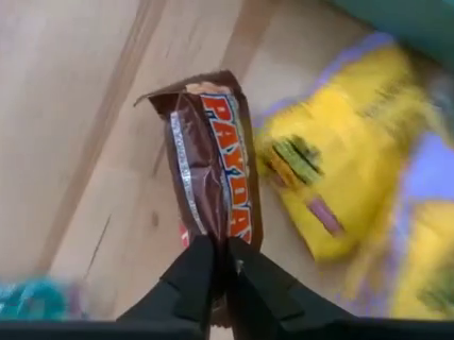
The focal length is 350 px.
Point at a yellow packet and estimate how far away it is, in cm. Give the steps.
Position in the image: (334, 141)
Edge pixels: (285, 204), (421, 90)
Span in pixels = sqrt((421 - 285)**2 + (204 - 90)**2) = 177 px
Physical span ~ 6.8 cm
Depth = focal length * physical span / span in pixels = 350 * 6.8 / 177 = 13.4 cm
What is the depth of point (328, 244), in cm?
14.2
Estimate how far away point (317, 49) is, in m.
0.148
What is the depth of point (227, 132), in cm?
11.0
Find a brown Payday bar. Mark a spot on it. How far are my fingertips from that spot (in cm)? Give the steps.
Where the fingertips would meet: at (221, 254), depth ~ 11.0 cm
Brown Payday bar: at (200, 105), depth ~ 11.1 cm
Forward = object depth - fingertip depth = 11.1 - 11.0 = 0.1 cm
Right of the fingertips ~ -0.7 cm
Down from the fingertips ~ -4.7 cm
Straight-line distance = sqrt(forward**2 + right**2 + down**2) = sqrt(0.1**2 + (-0.7)**2 + (-4.7)**2) = 4.8 cm
